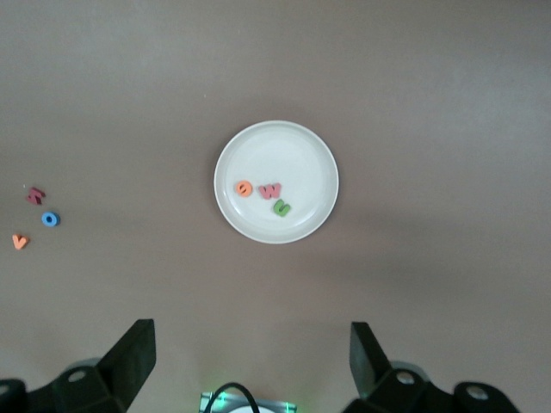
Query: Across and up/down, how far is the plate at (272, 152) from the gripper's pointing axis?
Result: right 0.2 in and up 4.1 in
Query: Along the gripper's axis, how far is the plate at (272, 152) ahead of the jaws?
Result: 15.2 in
